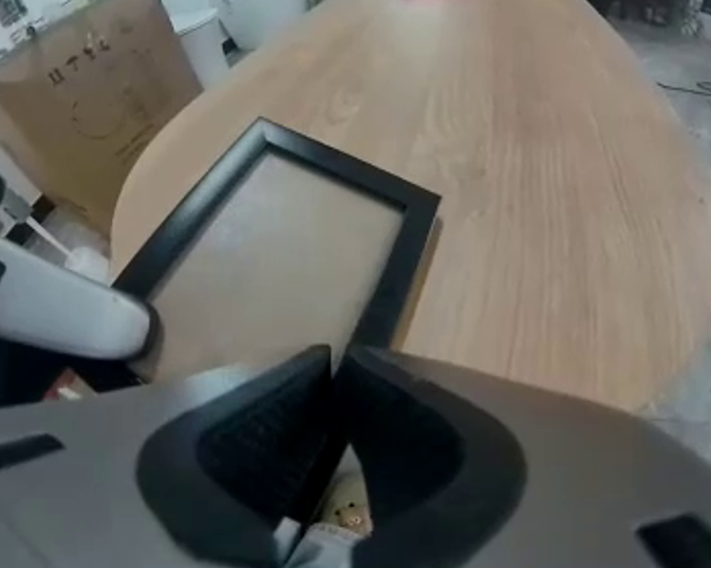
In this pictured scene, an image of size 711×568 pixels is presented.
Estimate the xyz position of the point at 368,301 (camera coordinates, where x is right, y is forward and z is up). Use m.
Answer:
(0.005, 0.125, -0.007)

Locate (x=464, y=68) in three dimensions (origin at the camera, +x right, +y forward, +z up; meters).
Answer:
(0.104, 0.225, 0.189)

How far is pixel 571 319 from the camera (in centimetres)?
12.2

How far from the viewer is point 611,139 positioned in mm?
159

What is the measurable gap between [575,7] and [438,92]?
34.7cm

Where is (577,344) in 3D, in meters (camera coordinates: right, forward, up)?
(0.091, 0.117, -0.029)

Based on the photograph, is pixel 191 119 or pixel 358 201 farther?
pixel 191 119

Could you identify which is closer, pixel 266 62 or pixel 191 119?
pixel 191 119

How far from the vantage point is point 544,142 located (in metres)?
0.169

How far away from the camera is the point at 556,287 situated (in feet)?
0.426

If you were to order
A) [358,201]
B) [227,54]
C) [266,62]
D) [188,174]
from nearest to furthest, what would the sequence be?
1. [358,201]
2. [188,174]
3. [266,62]
4. [227,54]

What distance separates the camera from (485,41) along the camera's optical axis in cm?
24.8

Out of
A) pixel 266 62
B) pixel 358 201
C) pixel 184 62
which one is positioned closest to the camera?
pixel 358 201

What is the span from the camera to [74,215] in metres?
0.710

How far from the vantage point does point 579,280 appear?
12.8cm

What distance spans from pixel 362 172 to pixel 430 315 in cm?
7.1

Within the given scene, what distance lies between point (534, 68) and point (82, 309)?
34.9cm

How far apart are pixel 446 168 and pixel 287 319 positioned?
0.127 metres

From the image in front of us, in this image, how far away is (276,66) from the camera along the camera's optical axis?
0.296 meters

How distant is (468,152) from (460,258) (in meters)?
0.079

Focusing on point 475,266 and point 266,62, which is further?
point 266,62

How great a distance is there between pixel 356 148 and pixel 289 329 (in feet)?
0.445

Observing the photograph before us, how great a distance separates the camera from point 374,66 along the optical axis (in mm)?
253
